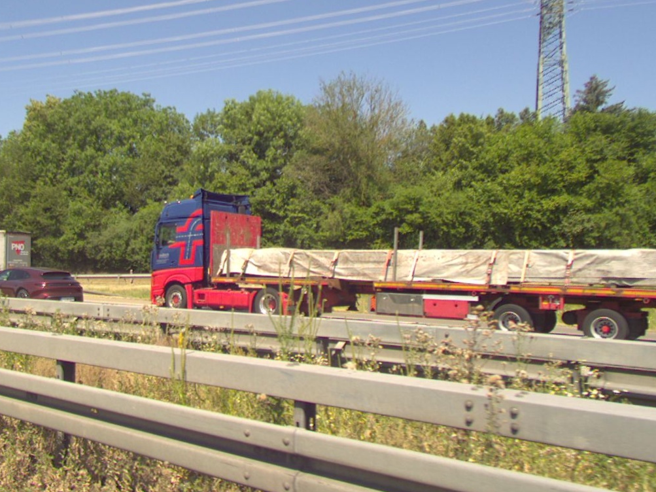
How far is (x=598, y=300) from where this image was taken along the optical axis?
1535 centimetres

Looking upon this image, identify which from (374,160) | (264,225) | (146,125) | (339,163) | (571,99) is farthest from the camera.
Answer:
(571,99)

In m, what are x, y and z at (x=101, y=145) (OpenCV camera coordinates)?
(-21.68, -9.42, 60.13)

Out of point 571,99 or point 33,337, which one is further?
point 571,99

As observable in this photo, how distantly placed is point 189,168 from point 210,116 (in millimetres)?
5316

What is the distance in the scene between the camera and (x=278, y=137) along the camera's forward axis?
5052 cm

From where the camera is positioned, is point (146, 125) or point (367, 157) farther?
point (146, 125)

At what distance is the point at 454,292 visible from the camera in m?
16.1

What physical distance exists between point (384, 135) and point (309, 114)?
18.1 ft

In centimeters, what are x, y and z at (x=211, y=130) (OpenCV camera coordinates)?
(-1072, -1035, 5913)

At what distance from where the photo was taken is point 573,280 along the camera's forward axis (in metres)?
15.0

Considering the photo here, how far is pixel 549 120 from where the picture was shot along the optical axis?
4424cm

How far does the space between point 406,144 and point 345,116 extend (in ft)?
17.2

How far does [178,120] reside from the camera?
218 feet

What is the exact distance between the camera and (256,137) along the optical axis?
172ft

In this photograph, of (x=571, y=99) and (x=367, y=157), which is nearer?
(x=367, y=157)

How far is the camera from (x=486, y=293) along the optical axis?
621 inches

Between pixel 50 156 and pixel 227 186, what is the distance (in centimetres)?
2310

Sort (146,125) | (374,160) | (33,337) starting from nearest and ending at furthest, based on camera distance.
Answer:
(33,337) → (374,160) → (146,125)

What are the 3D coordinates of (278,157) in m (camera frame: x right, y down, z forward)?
(-3.82, -6.61, 50.19)

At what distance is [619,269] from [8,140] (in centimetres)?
5997

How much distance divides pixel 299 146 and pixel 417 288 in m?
35.3

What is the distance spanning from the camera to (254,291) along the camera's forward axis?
19674mm
